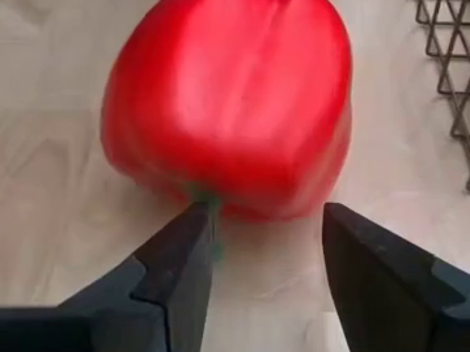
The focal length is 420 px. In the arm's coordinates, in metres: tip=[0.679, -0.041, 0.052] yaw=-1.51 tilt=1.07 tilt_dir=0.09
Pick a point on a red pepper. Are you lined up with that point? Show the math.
Red pepper: pixel (227, 111)
Where the gripper would land if it went straight down: (269, 285)
Gap right in the image ≈ -0.011 m
Gap up in the image ≈ 0.022 m
Image right, in the arm's axes = (cos(yaw), sin(yaw)) = (cos(-1.51), sin(-1.51)) = (0.061, -0.998)
Image up, in the arm's axes = (-sin(yaw), cos(yaw)) = (0.998, 0.061)
Move = gap right * image right + gap up * image up = -0.011 * (0.061, -0.998) + 0.022 * (0.998, 0.061) = (0.021, 0.012) m
Target = tip + move = (0.679, -0.041) + (0.021, 0.012) = (0.700, -0.029) m
Distance to move = sqrt(0.021^2 + 0.012^2) = 0.024 m
Lined up (within 0.02 m)? 0.024 >= 0.02, so no
